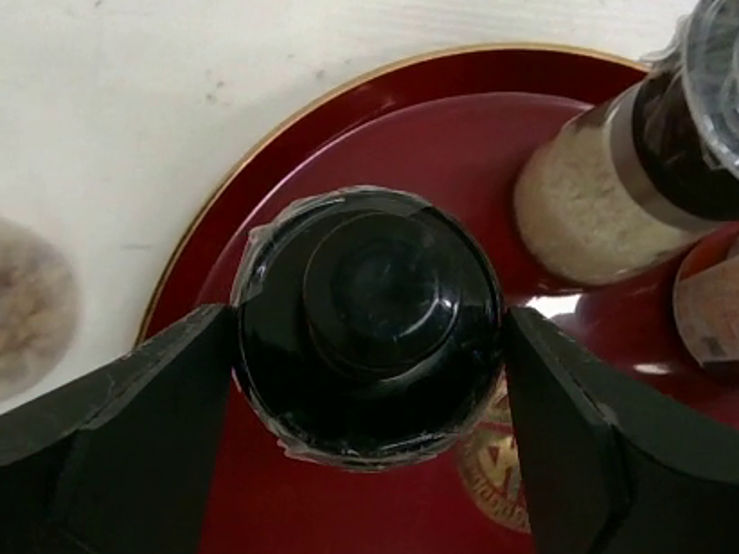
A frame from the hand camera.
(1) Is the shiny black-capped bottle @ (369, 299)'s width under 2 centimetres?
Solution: No
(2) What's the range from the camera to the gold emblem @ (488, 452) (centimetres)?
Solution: 26.3 centimetres
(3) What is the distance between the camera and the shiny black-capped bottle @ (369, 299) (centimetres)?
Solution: 10.9 centimetres
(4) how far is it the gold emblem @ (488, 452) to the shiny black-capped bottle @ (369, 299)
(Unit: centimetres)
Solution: 17.4 centimetres
